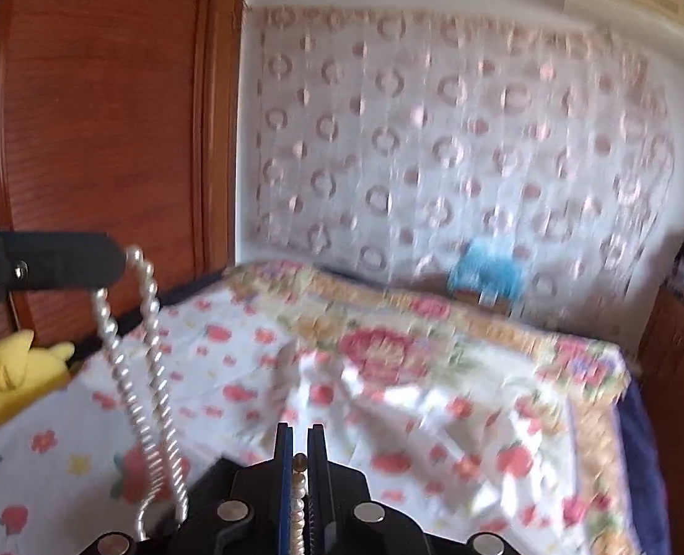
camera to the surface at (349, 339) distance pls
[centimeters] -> 108.7 centimeters, roughly.
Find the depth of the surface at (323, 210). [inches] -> 83.6 inches.
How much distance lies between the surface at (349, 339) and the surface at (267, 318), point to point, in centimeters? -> Straight line: 24.8 centimeters.
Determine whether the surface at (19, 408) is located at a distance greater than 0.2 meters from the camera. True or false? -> true
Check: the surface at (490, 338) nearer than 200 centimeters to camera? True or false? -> true
